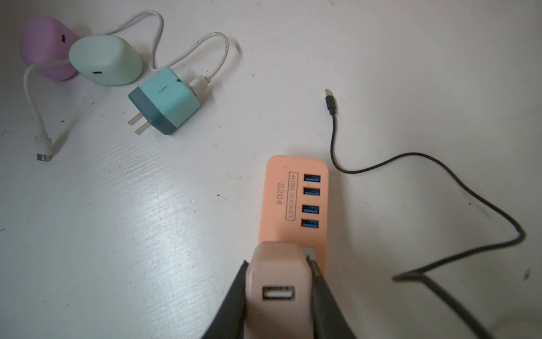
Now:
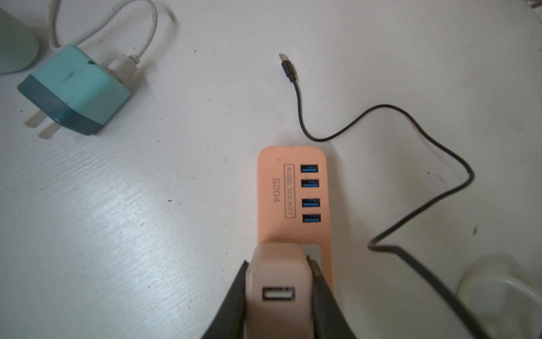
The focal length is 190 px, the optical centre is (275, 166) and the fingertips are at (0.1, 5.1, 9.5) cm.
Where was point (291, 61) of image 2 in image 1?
[335, 97]
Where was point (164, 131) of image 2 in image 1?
[221, 137]
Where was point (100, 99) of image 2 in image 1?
[180, 108]
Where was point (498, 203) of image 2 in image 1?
out of view
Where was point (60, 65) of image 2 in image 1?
[158, 81]
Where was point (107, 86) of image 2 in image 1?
[187, 98]
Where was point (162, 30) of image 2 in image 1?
[229, 58]
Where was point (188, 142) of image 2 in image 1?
[239, 148]
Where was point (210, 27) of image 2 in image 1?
[267, 57]
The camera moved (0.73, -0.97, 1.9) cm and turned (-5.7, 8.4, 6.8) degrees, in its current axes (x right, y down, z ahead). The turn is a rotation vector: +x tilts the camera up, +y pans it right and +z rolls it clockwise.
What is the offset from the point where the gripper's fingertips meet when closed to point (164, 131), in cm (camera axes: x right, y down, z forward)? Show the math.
Match in image 1: (221, 137)
Lens distortion: small
Corrected for the turn = (221, 137) rotated by (5.7, -8.4, -6.8) degrees = (183, 124)
Disparity in x = 183 - 164 = 19 px
Pixels from centre = 183 - 275 = -92 px
Depth = (focal length * move right - pixels from centre * move ahead) / disparity = (190 * 0.73 - (-92) * 1.9) / 19 = (138.7 - (-174.8)) / 19 = 313.5 / 19 = 16.5 cm
Right of the camera ≈ -9.7 cm
Down from the camera ≈ -2.8 cm
From the fingertips = (right, down, depth) - fingertips = (-9.7, -2.8, 16.5) - (0.1, 5.1, 9.5) = (-9.8, -7.9, 7.0) cm
Between the fingers? no
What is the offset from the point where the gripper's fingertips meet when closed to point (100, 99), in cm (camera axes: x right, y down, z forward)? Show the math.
Match in image 1: (180, 108)
Lens distortion: small
Corrected for the turn = (180, 108) rotated by (5.7, -8.4, -6.8) degrees = (129, 95)
Disparity in x = 129 - 100 = 29 px
Pixels from centre = 129 - 275 = -146 px
Depth = (focal length * move right - pixels from centre * move ahead) / disparity = (190 * 0.73 - (-146) * 1.9) / 29 = (138.7 - (-277.4)) / 29 = 416.1 / 29 = 14.3 cm
Right of the camera ≈ -13.2 cm
Down from the camera ≈ -4.7 cm
From the fingertips = (right, down, depth) - fingertips = (-13.2, -4.7, 14.3) - (0.1, 5.1, 9.5) = (-13.3, -9.8, 4.8) cm
Between the fingers? no
